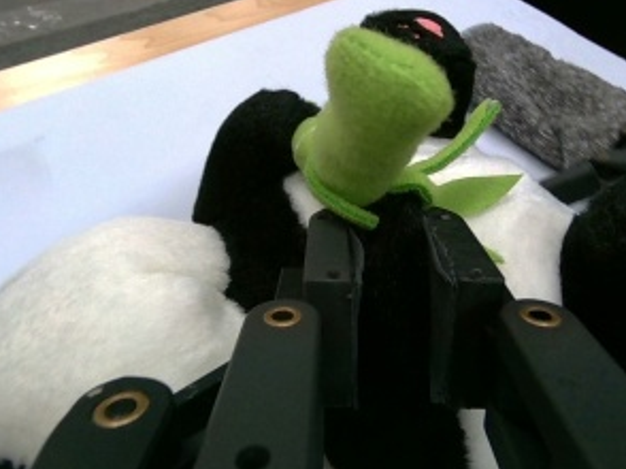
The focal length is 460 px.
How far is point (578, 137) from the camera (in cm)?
30.8
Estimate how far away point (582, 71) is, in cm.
33.2
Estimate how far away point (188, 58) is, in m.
0.34
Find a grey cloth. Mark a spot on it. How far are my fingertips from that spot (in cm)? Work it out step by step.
Where the fingertips would meet: at (382, 250), depth ≈ 11.4 cm
Grey cloth: at (567, 109), depth ≈ 32.1 cm
Forward = object depth − fingertip depth = 32.1 − 11.4 = 20.7 cm
Right of the fingertips ≈ 14.7 cm
Down from the fingertips ≈ -8.4 cm
Total distance = √(forward² + right² + down²) = √(20.7² + 14.7² + (-8.4)²) = 26.7 cm
